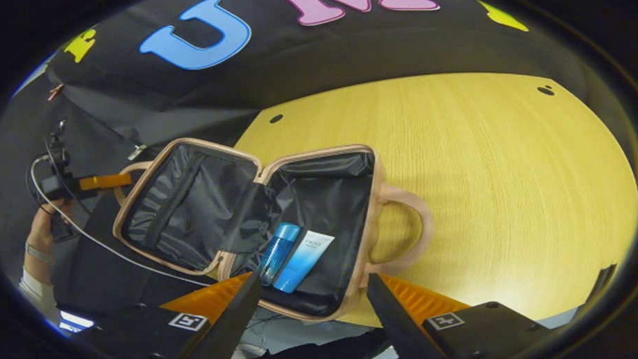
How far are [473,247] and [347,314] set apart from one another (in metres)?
0.209

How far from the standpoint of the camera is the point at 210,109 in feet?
2.057

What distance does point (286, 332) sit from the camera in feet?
2.595

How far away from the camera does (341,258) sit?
11.63 inches

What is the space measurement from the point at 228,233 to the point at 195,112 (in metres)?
0.547

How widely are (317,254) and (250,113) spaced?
640mm

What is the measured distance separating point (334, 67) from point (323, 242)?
1.894 ft

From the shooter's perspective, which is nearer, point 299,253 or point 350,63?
point 299,253

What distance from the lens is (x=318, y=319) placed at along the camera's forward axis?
19.3 cm

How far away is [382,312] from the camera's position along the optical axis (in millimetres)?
99

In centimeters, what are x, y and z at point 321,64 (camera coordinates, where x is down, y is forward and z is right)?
(-41.8, 55.6, 1.3)

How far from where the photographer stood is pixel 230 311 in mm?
79

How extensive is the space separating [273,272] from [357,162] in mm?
251

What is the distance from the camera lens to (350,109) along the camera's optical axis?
54.5cm

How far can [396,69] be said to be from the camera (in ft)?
1.726

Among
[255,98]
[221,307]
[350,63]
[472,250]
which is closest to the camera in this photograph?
[221,307]

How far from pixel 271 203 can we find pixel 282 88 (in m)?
0.498

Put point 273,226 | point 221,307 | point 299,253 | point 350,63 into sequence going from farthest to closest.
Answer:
point 350,63 > point 273,226 > point 299,253 > point 221,307

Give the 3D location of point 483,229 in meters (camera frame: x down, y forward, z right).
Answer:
(0.068, 0.219, 0.241)

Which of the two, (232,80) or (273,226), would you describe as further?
(232,80)

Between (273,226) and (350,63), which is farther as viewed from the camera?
(350,63)

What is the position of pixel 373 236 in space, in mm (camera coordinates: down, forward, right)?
(82, 259, 73)

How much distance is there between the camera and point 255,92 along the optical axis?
65.9 centimetres
